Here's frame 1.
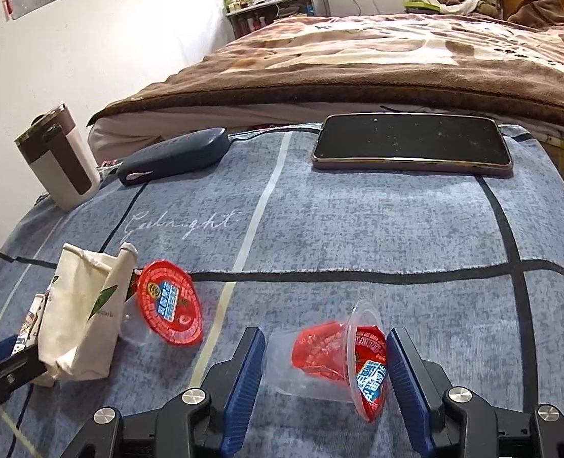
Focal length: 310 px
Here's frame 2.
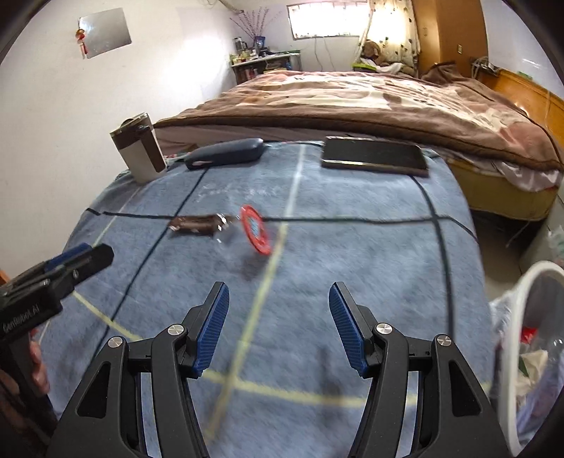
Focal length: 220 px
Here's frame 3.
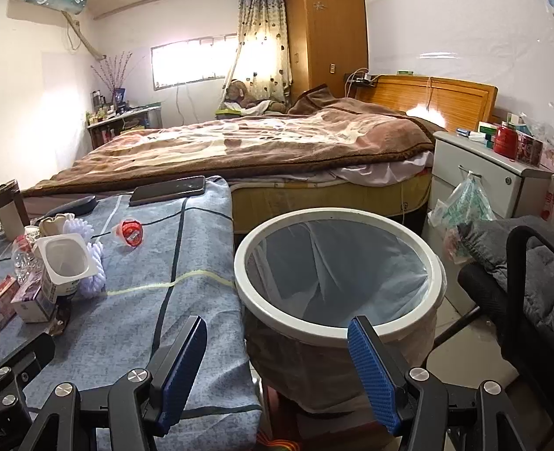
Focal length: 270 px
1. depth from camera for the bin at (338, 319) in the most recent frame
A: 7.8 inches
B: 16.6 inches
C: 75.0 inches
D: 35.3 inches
B
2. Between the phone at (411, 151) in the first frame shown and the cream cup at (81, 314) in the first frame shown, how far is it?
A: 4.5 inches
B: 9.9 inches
B
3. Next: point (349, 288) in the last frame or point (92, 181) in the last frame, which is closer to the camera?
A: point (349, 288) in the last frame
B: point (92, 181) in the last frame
A
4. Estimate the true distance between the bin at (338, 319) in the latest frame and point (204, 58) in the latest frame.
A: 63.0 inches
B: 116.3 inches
B
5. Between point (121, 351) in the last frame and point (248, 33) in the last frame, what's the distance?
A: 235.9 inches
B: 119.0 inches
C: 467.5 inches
B
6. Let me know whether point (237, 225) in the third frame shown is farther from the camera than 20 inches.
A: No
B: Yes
B
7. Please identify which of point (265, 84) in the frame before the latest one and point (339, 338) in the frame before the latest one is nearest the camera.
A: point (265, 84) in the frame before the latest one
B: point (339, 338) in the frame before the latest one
B
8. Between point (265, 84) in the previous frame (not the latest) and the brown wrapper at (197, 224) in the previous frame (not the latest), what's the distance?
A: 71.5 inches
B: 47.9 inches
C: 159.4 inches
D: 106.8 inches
B
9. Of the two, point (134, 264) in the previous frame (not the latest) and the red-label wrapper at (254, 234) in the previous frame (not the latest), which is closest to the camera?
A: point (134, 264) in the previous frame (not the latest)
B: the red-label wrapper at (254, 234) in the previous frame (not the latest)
B
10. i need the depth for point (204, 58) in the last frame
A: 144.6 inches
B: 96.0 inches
B
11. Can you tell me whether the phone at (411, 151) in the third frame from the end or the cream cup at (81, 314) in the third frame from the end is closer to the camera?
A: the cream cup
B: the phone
A
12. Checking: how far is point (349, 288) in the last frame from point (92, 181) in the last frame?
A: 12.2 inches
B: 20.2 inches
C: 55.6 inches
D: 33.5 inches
D
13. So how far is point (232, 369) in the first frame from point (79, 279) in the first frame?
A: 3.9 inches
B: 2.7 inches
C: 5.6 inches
C
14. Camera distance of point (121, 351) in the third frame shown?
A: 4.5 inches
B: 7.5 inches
B
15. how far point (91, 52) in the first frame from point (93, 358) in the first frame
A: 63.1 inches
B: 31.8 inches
A
